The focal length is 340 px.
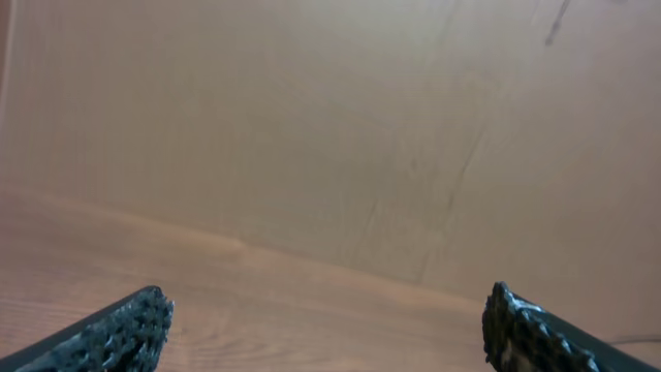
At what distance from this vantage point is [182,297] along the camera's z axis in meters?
0.450

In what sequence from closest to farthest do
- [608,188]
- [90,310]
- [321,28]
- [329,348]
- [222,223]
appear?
[90,310], [329,348], [321,28], [222,223], [608,188]

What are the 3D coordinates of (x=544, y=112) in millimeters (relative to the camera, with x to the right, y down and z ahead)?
(406, -142, 634)

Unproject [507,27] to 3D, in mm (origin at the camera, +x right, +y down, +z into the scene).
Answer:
(312, -282, 589)

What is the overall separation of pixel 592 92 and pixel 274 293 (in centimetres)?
68.8

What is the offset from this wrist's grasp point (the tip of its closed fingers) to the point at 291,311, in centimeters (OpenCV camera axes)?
(-5.7, 15.0, 39.7)

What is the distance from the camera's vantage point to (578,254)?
719 mm

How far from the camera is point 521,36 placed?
0.595 metres

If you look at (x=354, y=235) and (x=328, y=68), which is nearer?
(x=328, y=68)

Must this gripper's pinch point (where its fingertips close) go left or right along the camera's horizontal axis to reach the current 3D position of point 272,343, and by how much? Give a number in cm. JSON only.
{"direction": "left", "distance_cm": 7.4}

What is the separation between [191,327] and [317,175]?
33.0cm

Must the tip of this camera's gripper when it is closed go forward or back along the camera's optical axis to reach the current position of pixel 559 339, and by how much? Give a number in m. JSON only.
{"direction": "back", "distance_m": 0.028}

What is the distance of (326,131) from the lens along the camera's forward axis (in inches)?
24.10

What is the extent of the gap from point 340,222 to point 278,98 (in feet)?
0.854

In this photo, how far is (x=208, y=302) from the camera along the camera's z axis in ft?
1.499

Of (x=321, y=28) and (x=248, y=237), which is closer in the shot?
(x=321, y=28)

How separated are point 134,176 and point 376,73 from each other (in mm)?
473

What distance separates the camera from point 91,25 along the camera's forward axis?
0.539 m

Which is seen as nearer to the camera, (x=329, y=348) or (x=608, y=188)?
(x=329, y=348)

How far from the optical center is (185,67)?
566 mm

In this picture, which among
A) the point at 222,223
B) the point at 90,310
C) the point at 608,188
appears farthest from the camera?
the point at 608,188

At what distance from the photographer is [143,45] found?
552 millimetres

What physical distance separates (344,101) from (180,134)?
298mm

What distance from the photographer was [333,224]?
66.0cm

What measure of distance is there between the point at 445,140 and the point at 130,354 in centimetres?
62.6

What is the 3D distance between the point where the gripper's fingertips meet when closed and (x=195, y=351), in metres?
0.351

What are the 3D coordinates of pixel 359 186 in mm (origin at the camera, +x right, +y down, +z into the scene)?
(54, 0, 644)
